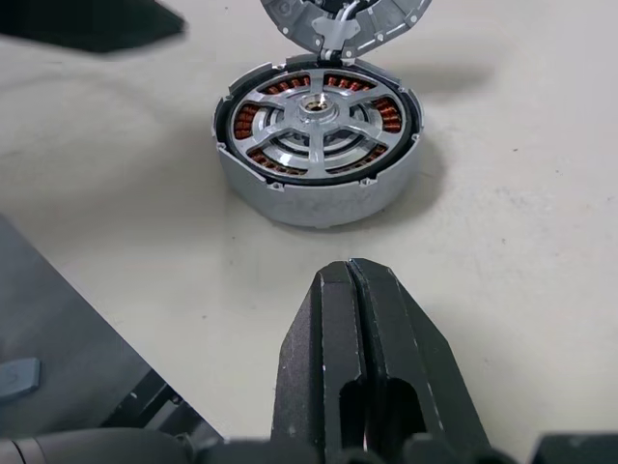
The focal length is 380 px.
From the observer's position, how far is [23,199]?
18.2cm

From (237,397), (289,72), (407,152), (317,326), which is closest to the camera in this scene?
(317,326)

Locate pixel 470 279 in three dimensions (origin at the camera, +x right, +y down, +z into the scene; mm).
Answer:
(65, 19, 149)

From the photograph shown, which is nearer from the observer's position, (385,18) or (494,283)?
(494,283)

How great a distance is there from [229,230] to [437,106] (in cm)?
13.7

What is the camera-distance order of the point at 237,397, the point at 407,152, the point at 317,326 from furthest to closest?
the point at 407,152
the point at 237,397
the point at 317,326

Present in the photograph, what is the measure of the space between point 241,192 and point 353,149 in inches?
2.05

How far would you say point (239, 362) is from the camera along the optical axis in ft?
0.431

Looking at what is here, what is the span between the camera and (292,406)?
0.197 feet

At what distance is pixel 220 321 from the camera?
0.462 feet

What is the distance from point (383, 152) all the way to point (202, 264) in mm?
89

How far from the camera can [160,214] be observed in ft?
0.569

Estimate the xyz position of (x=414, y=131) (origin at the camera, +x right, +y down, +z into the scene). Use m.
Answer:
(0.048, -0.044, 0.166)

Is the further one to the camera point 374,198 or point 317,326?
point 374,198

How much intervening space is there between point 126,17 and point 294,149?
0.078m

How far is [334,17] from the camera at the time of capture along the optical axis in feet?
0.614

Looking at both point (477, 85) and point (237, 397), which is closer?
point (237, 397)

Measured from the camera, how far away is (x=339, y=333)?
68 millimetres

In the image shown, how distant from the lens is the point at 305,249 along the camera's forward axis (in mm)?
160

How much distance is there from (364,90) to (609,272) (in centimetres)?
13.0

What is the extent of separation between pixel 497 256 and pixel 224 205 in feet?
0.393

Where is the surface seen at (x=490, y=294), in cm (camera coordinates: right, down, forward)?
(7.1, 2.4, 14.5)

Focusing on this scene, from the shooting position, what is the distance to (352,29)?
0.186 metres
